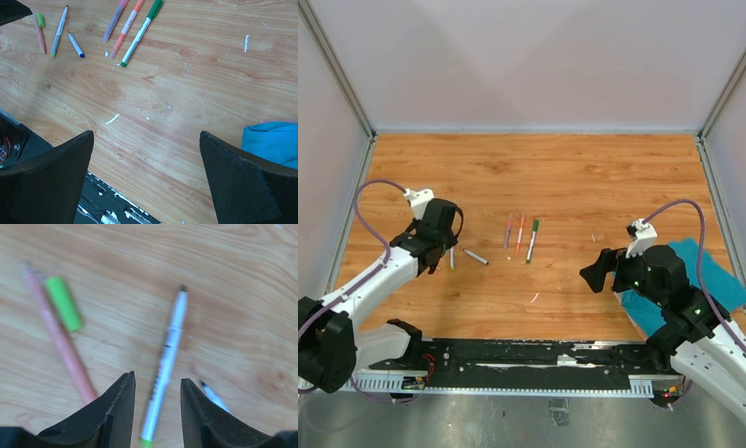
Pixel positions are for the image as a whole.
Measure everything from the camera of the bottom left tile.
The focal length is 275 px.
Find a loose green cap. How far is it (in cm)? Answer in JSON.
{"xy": [63, 303], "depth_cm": 20.6}
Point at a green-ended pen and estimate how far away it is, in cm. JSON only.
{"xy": [164, 363], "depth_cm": 21.8}
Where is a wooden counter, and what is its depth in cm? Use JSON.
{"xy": [265, 261], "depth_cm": 23.0}
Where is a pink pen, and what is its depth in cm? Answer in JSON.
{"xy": [59, 335], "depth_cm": 21.1}
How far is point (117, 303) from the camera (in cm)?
22.1
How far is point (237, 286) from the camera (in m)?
0.229
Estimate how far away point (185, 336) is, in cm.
22.7
